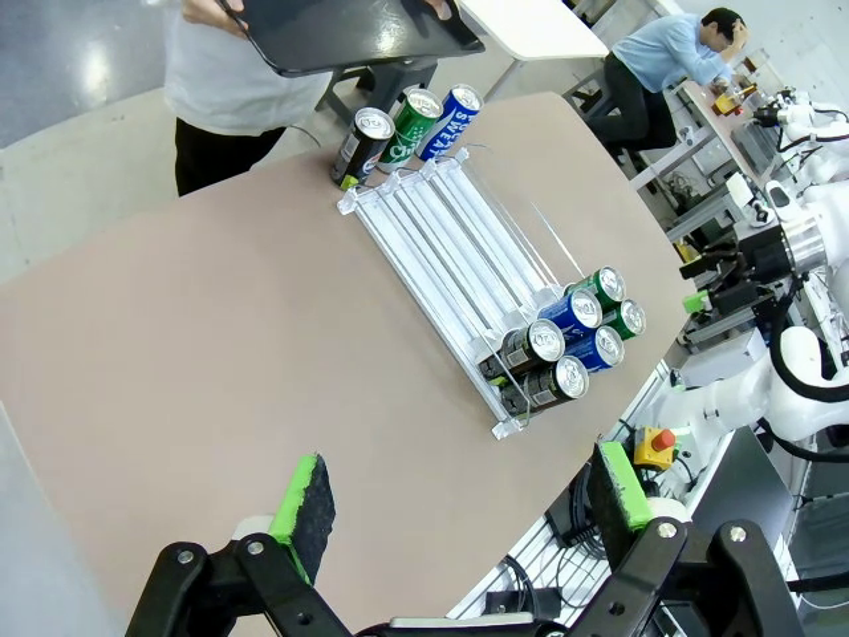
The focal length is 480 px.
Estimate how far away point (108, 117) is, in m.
1.346
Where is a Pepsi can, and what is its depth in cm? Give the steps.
Position in the image: (576, 312)
Opposite edges: (562, 299), (585, 336)
Apparent size = √((585 - 562)² + (336 - 299)²) = 44 px
Actual size ≈ 5.4 cm
Depth = focal length × actual size / apparent size = 480 × 5.4 / 44 = 58.9 cm
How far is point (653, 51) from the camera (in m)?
2.009
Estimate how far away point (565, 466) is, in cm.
64.9
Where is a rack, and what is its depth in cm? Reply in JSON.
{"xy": [449, 238], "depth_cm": 68.4}
